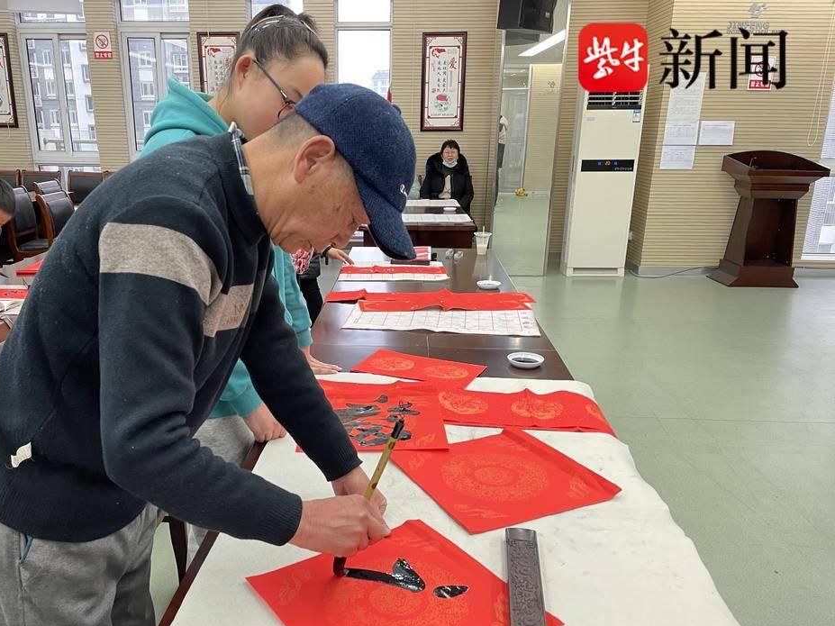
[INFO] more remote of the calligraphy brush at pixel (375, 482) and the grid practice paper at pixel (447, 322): the grid practice paper
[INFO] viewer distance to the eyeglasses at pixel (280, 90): 1.59 m
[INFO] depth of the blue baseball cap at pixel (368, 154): 1.07 m
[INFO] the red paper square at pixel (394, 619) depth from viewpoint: 1.19 m
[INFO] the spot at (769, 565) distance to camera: 2.48 m
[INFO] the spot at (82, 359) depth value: 1.11 m
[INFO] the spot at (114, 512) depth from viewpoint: 1.26 m
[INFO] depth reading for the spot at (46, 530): 1.22 m
